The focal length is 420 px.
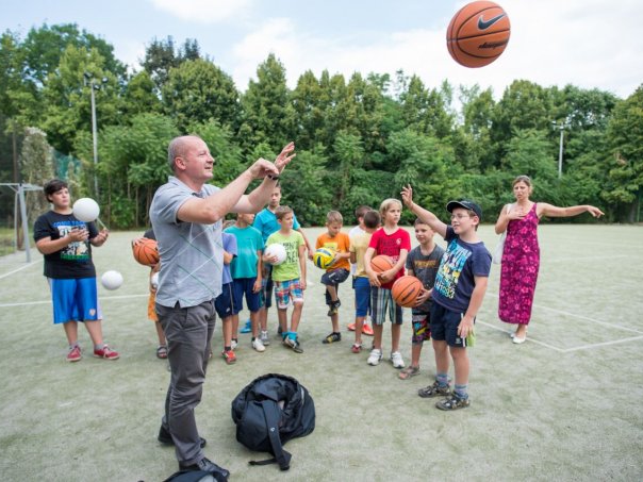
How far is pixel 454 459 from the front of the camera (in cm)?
311

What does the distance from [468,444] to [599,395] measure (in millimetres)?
1804

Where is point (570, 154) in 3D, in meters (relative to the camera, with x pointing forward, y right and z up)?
(43.01, 25.64, 8.90)

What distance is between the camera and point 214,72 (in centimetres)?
3202

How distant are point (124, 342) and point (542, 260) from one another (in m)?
12.5

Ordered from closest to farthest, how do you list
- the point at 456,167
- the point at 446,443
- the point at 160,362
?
1. the point at 446,443
2. the point at 160,362
3. the point at 456,167

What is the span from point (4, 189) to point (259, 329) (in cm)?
1751

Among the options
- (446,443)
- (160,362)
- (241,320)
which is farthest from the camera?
(241,320)

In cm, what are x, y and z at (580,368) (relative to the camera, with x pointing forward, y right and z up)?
(484, 301, -148)

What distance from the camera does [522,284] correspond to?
6.01 m

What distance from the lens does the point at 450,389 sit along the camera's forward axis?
4.28m

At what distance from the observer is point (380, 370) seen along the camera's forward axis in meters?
4.84

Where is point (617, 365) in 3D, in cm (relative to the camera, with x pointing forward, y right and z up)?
(491, 349, -147)

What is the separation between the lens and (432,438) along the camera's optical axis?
339 centimetres

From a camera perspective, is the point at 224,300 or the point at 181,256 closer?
the point at 181,256

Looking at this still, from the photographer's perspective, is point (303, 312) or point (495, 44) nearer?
point (495, 44)

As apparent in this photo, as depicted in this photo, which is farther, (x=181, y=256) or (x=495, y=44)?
(x=495, y=44)

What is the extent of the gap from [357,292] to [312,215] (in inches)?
912

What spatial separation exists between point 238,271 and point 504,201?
33.7 m

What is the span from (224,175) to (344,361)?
22.3 metres

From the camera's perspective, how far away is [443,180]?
32611 millimetres

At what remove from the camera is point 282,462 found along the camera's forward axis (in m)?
2.98

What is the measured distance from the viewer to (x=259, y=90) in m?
32.6
